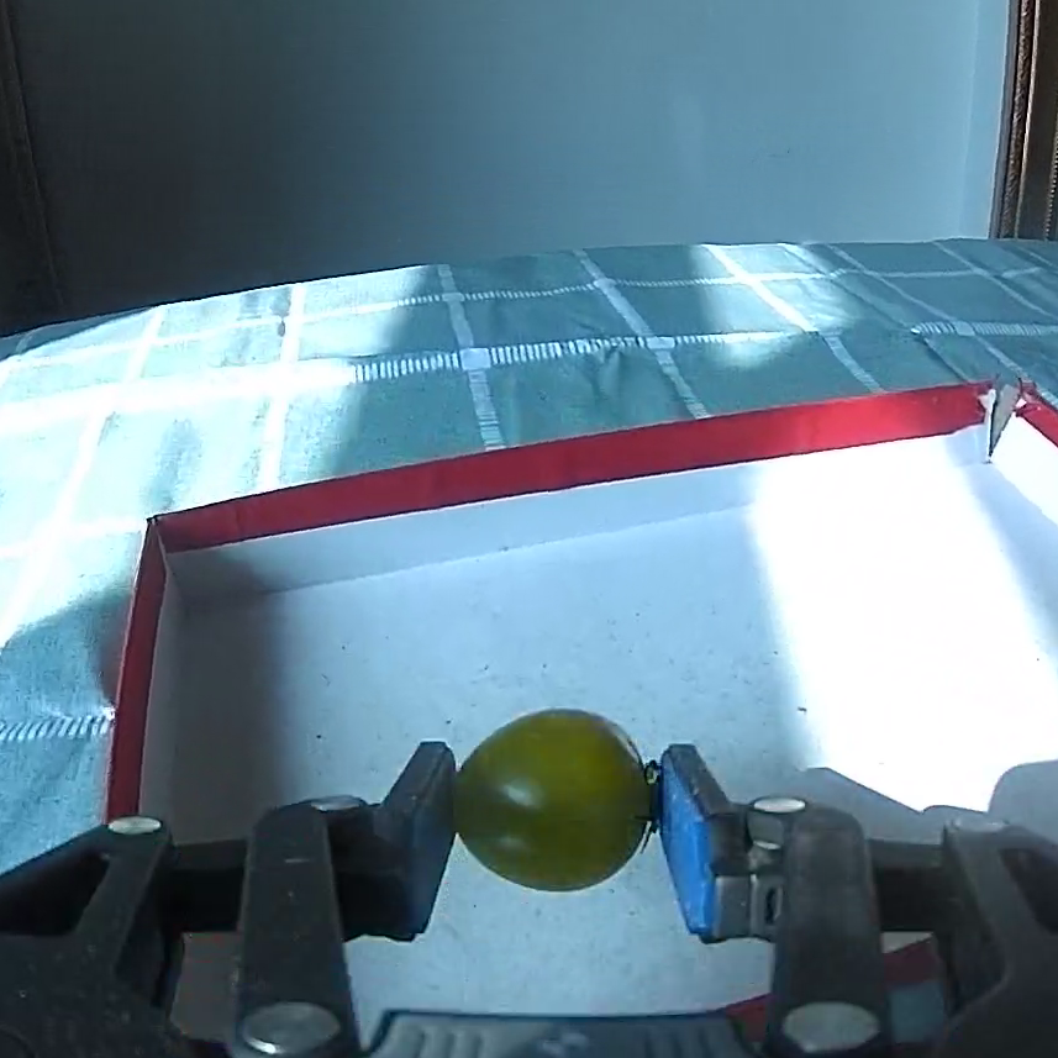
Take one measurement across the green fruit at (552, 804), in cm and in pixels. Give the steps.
Actual size: about 2.9 cm
Edges: (552, 710), (552, 890)
Size in the image = 890 - 710 = 180 px
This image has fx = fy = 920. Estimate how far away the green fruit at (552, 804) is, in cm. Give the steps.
Distance = focal length * actual size / size in the image = 920 * 2.9 / 180 = 14.8 cm
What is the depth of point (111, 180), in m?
1.031
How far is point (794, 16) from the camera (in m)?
0.895
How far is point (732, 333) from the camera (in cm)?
45.8
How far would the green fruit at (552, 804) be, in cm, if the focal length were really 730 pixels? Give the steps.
Distance = focal length * actual size / size in the image = 730 * 2.9 / 180 = 11.8 cm
